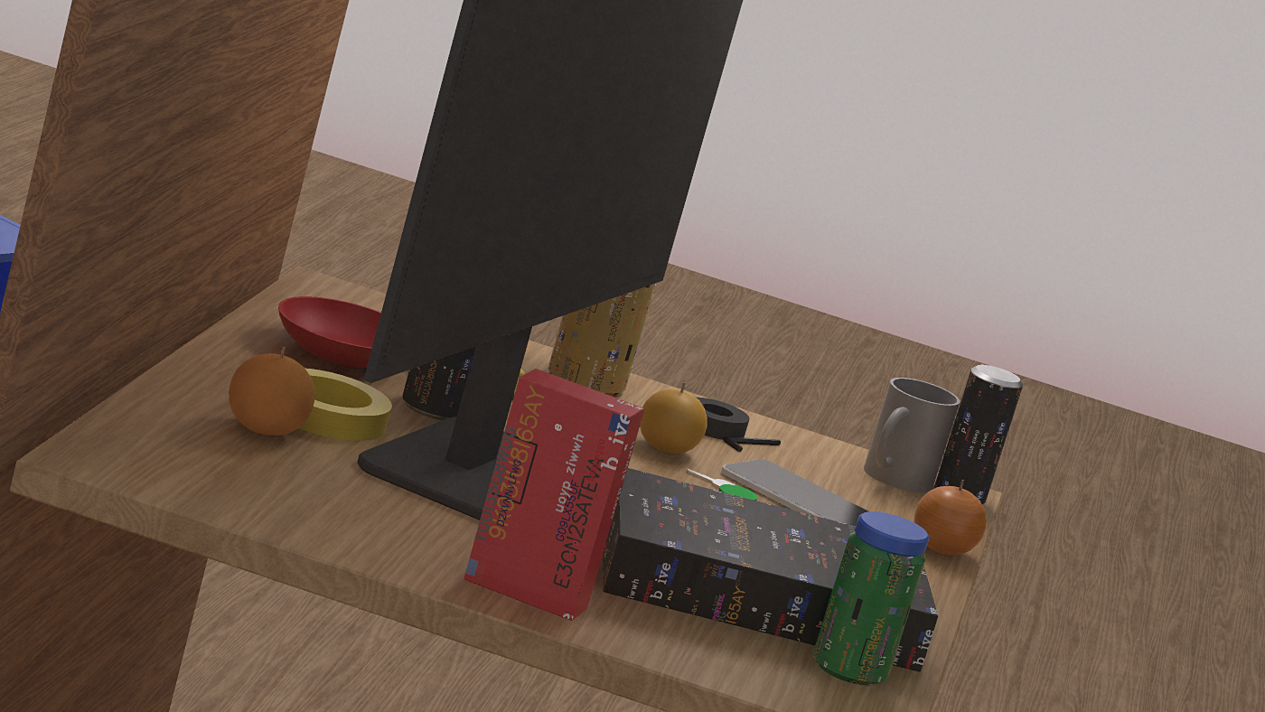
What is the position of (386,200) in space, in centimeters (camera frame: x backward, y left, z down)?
(-760.3, 55.4, -35.1)

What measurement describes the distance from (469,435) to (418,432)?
0.084 m

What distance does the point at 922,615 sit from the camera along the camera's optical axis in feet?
9.278

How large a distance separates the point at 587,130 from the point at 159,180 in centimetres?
37.9

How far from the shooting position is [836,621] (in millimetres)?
2766

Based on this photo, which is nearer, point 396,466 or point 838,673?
point 838,673

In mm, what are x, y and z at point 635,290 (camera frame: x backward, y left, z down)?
(-3314, -3, -64)

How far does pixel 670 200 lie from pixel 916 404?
329mm

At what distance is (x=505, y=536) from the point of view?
107.82 inches

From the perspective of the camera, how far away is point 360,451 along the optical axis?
2993 mm

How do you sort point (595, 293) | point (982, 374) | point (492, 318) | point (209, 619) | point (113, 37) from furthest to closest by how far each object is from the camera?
1. point (209, 619)
2. point (982, 374)
3. point (595, 293)
4. point (492, 318)
5. point (113, 37)

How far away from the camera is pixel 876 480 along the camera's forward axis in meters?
3.332

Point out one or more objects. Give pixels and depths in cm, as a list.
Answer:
- can (979, 430): 330.1 cm
- mug (911, 435): 331.1 cm

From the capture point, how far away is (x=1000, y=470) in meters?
6.882

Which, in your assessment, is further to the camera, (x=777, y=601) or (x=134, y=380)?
(x=134, y=380)

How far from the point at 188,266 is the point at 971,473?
0.790m

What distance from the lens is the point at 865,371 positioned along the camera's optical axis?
24.017 ft

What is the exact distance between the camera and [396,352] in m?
2.722
